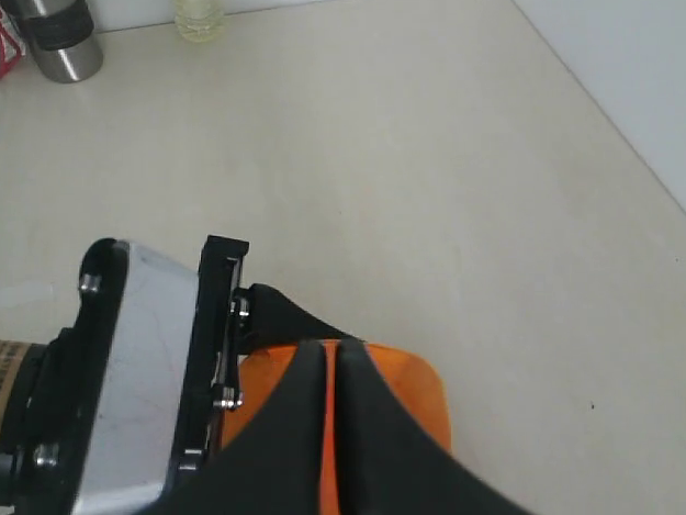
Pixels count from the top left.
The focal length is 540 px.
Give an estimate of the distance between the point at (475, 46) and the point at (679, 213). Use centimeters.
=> 31.5 centimeters
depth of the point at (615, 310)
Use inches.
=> 18.2 inches
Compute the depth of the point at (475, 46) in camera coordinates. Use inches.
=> 26.8 inches
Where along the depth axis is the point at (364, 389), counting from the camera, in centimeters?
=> 9.4 centimeters
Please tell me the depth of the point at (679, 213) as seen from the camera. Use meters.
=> 0.520 meters
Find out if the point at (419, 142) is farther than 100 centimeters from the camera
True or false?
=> false
